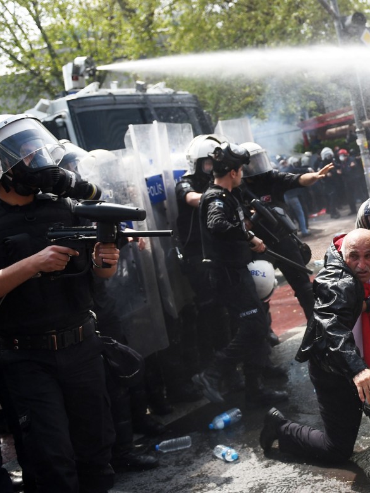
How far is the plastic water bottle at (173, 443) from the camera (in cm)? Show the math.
Edges: (155, 448), (192, 441)
Physical span ≈ 24.7 cm
Span in pixels = √((192 - 155)² + (448 - 441)²) = 38 px
Focal length ≈ 700 px
Depth = focal length × physical span / span in pixels = 700 × 24.7 / 38 = 455.0 cm
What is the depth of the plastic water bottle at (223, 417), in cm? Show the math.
Edges: (209, 428), (241, 411)
Physical span ≈ 25.0 cm
Span in pixels = √((241 - 209)² + (428 - 411)²) = 36 px
Depth = focal length × physical span / span in pixels = 700 × 25.0 / 36 = 486.1 cm
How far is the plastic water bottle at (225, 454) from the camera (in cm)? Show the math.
Edges: (213, 448), (238, 459)
Physical span ≈ 16.5 cm
Span in pixels = √((238 - 213)² + (459 - 448)²) = 27 px
Depth = focal length × physical span / span in pixels = 700 × 16.5 / 27 = 427.8 cm
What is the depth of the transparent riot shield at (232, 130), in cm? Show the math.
Edges: (214, 131), (252, 131)
Physical span ≈ 39.2 cm
Span in pixels = 252 - 214 = 38 px
Depth = focal length × physical span / span in pixels = 700 × 39.2 / 38 = 722.1 cm
